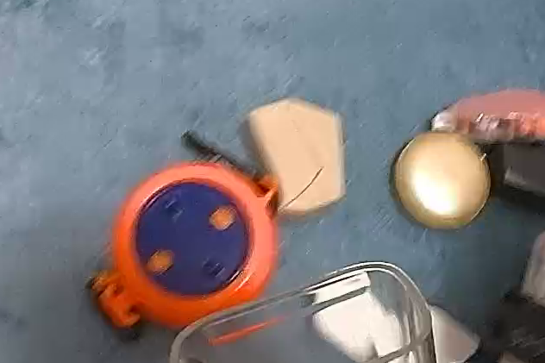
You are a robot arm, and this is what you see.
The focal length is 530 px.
Input: If the gold round compact and the beige block at [298, 154] are sorted by x with reverse=False, which ends up last, the beige block at [298, 154] or the gold round compact?
Output: the gold round compact
Input: Scanning the image left to right, which of the beige block at [298, 154] or the gold round compact would the arm reach last?
Output: the gold round compact
Input: Is the pixel column number of the black case at [535, 175] lower than that of the image's centre column?
Output: no
